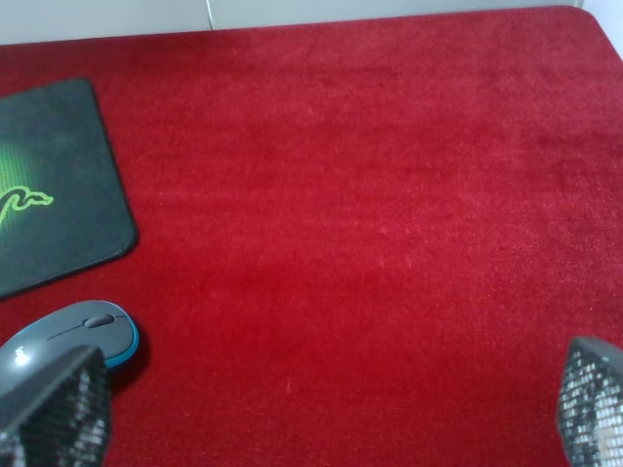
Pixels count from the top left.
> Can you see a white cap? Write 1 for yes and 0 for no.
0
